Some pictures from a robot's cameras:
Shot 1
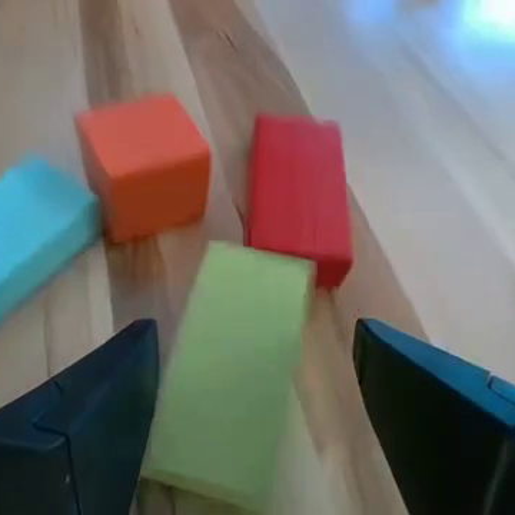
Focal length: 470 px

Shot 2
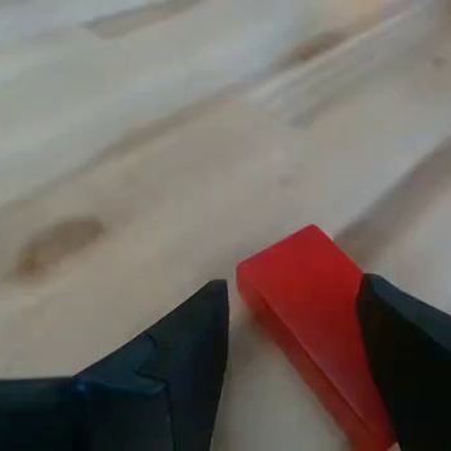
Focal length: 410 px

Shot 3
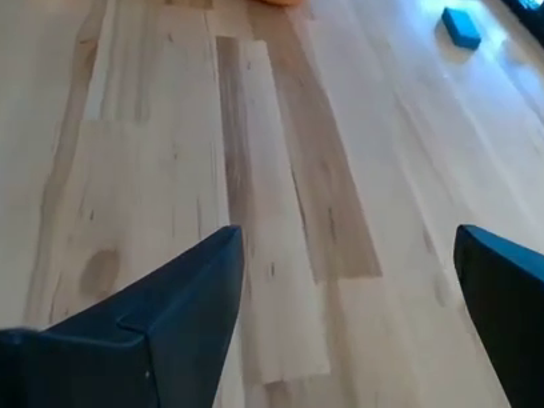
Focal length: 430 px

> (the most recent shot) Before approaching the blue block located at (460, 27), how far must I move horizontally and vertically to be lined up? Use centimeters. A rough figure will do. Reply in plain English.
To point right at the blue block located at (460, 27), I need to shift 15 centimeters to the right and 4 centimeters up.
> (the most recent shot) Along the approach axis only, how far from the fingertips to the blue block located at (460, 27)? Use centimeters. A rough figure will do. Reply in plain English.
The approach-axis offset between the TCP and the blue block located at (460, 27) is 41 centimeters.
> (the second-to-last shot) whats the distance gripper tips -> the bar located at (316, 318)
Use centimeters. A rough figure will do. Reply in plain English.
From the end effector fingertips to the bar located at (316, 318) it is 1 centimeter.
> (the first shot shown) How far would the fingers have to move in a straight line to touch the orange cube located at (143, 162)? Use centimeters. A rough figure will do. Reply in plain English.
The orange cube located at (143, 162) is located 6 centimeters from the end effector's fingertips.
